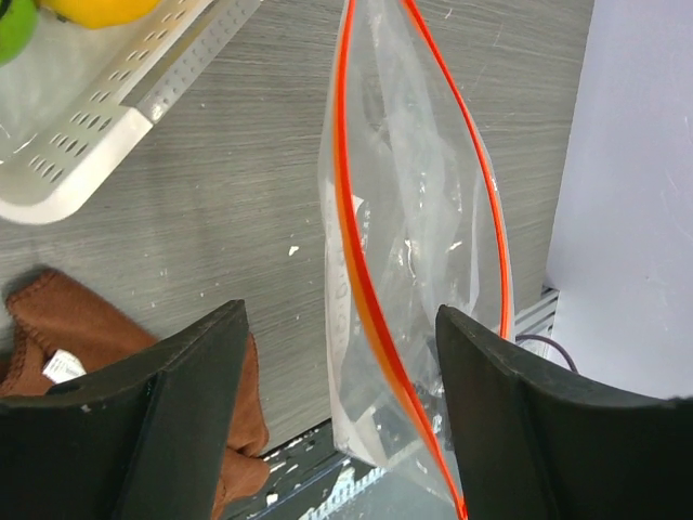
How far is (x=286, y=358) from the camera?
380mm

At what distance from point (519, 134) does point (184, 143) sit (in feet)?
1.44

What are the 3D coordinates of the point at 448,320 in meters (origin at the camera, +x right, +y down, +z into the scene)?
(0.030, 0.017, 0.126)

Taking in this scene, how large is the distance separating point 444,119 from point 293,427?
1.126 ft

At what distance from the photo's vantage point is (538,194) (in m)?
0.63

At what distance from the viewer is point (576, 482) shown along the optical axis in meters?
0.06

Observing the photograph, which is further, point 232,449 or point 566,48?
point 566,48

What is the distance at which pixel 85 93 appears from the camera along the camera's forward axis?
22.3cm

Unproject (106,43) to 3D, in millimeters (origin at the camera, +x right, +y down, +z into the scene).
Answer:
(-131, -119, 228)

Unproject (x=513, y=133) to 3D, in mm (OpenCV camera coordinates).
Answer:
(213, -163, 538)

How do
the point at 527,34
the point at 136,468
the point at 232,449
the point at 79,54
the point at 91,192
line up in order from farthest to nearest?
the point at 527,34, the point at 232,449, the point at 79,54, the point at 91,192, the point at 136,468

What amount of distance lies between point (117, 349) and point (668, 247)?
29.11 inches

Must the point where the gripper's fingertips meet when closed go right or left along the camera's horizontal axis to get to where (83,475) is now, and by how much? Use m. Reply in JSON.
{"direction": "left", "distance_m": 0.035}

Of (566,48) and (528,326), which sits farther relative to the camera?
(528,326)

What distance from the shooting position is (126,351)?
270 mm

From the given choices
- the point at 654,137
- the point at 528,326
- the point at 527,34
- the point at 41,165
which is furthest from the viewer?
the point at 528,326

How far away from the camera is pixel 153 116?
0.18 metres

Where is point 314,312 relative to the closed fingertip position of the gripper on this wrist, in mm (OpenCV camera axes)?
(-28, 29, 240)

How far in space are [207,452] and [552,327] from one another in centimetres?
82.8

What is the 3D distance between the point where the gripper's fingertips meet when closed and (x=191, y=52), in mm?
132

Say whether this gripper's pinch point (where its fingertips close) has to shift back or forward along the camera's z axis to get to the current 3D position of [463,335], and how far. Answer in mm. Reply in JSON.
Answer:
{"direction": "back", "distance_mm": 39}

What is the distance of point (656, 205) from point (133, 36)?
2.344 feet

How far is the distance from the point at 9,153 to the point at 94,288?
0.09 m

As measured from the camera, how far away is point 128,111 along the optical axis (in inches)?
6.87

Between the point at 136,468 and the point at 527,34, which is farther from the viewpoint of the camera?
the point at 527,34

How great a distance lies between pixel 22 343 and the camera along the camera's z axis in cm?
23.1

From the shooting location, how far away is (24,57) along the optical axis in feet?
0.68
